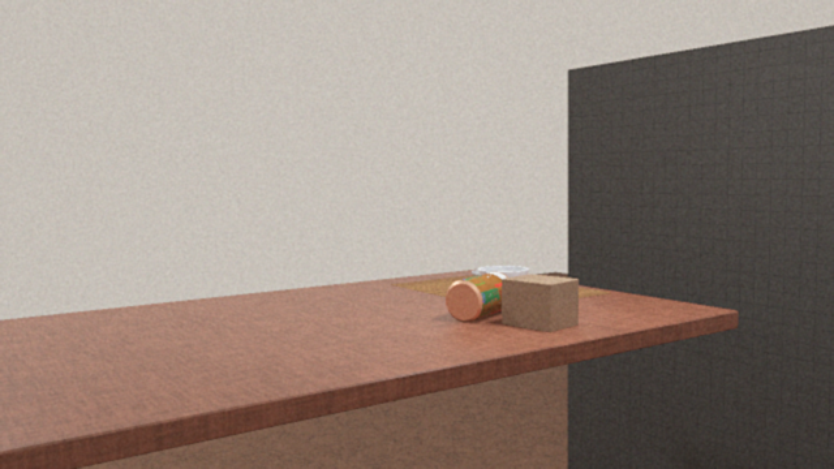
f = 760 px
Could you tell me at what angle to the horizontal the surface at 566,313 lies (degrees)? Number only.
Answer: 90
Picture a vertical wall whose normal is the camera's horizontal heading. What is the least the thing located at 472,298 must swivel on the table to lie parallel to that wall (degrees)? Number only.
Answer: 57
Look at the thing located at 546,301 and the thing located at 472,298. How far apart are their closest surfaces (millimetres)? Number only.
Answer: 26
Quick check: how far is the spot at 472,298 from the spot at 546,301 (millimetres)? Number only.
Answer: 123
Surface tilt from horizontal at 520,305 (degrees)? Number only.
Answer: 90
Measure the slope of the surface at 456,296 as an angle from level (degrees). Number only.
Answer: 90
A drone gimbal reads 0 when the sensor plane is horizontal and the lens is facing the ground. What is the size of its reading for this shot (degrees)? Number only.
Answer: 85
